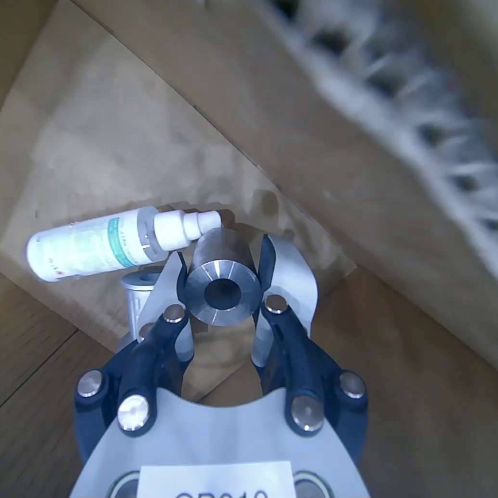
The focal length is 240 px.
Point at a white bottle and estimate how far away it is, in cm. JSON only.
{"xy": [136, 237], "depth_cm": 15.3}
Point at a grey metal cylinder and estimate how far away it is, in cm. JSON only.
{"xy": [222, 286], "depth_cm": 10.4}
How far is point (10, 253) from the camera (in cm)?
20.4
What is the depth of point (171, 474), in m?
0.05
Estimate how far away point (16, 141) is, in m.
0.17
